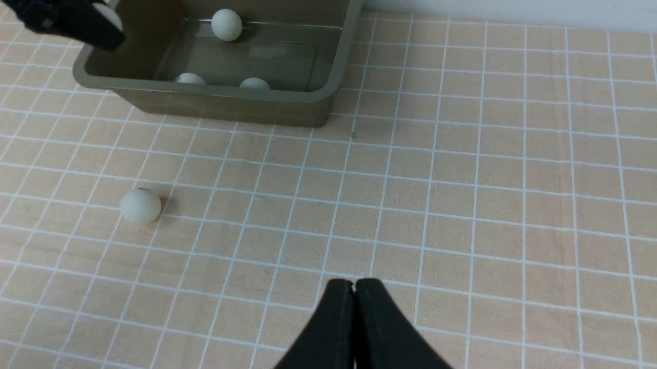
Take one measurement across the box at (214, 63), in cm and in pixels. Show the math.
Real size ~ 30.7 cm
Opposite edges: (74, 63), (348, 63)
Size in pixels = 348 - 74 = 274 px
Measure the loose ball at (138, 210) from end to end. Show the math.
Real size ~ 4.0 cm
Opposite edges: (132, 223), (149, 189)
Size in pixels = sqrt((149 - 132)**2 + (223 - 189)**2) = 38 px
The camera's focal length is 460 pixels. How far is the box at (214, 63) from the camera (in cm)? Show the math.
Distance from the camera = focal length * real size / size in pixels = 460 * 30.7 / 274 = 51.5 cm
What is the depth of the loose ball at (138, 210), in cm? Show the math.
Distance from the camera = focal length * real size / size in pixels = 460 * 4.0 / 38 = 48.4 cm
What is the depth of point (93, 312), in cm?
47.6
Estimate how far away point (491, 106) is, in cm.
54.2
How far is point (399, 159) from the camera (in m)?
0.522
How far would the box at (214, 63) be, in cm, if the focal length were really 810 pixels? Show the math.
Distance from the camera = focal length * real size / size in pixels = 810 * 30.7 / 274 = 90.8 cm
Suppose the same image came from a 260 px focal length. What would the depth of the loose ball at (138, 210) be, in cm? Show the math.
Distance from the camera = focal length * real size / size in pixels = 260 * 4.0 / 38 = 27.4 cm
